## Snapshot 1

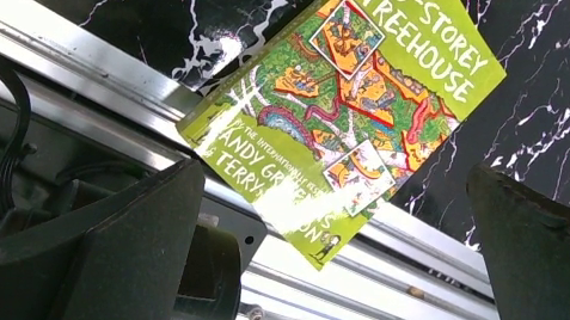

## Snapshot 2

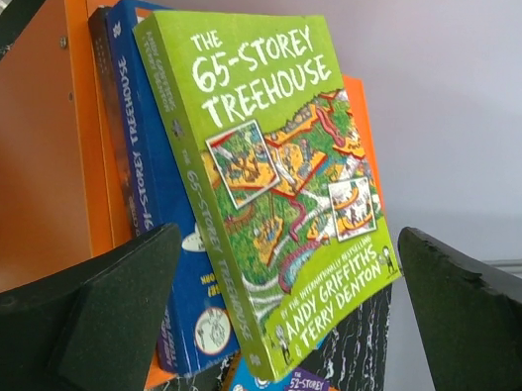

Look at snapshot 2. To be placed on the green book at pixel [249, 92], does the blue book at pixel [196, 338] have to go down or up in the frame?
Up.
